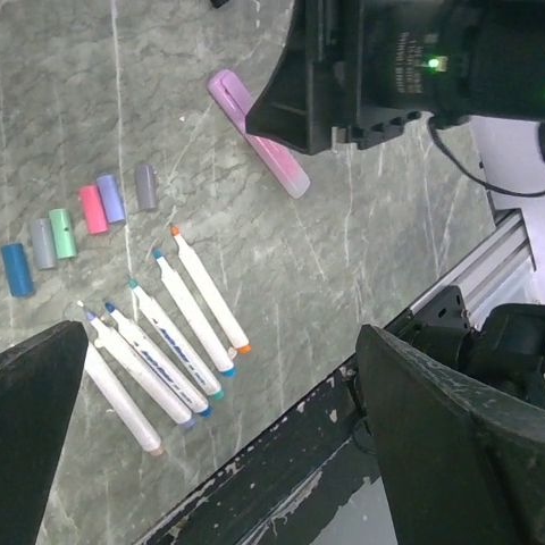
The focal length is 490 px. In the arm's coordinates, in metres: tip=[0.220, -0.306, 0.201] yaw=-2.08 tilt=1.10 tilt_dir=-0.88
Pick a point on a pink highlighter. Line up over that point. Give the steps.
Pink highlighter: at (229, 93)
Where the gripper would land: (50, 324)
Gap right in the image ≈ 0.118 m
Gap up in the image ≈ 0.176 m
Image right, in the arm's axes = (cos(yaw), sin(yaw)) = (cos(-2.08), sin(-2.08)) = (-0.487, -0.873)
Image up, in the arm's axes = (-sin(yaw), cos(yaw)) = (0.873, -0.487)
Move = gap right · image right + gap up · image up = 0.118 · (-0.487, -0.873) + 0.176 · (0.873, -0.487) = (0.096, -0.189) m
New position = tip + move = (0.220, -0.306) + (0.096, -0.189) = (0.316, -0.495) m
Distance to move = √(0.096² + (-0.189)²) = 0.212 m
Lined up to begin with (within 0.02 m)? 0.212 ≥ 0.02, so no
